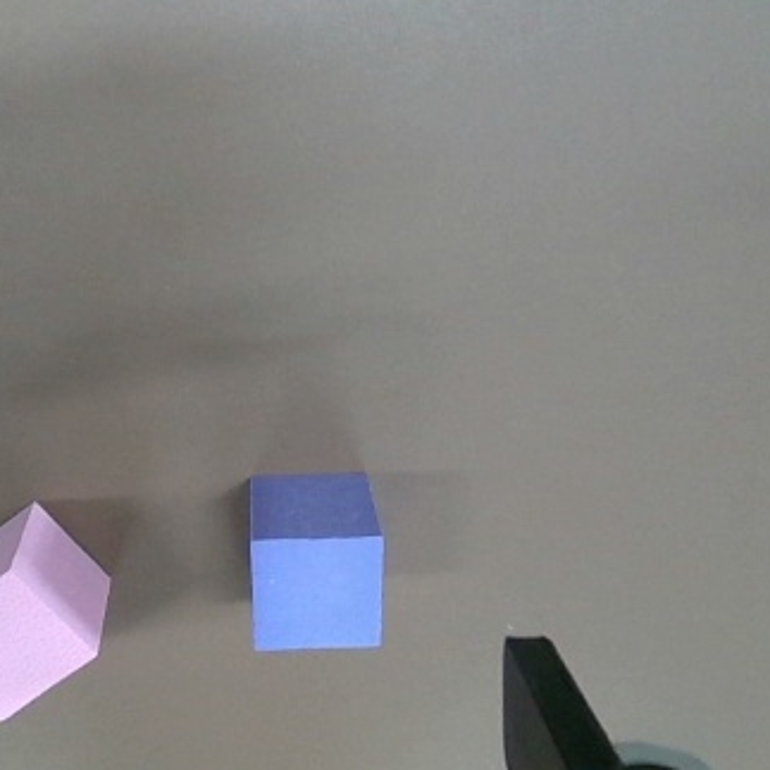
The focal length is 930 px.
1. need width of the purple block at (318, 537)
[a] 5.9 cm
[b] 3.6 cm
a
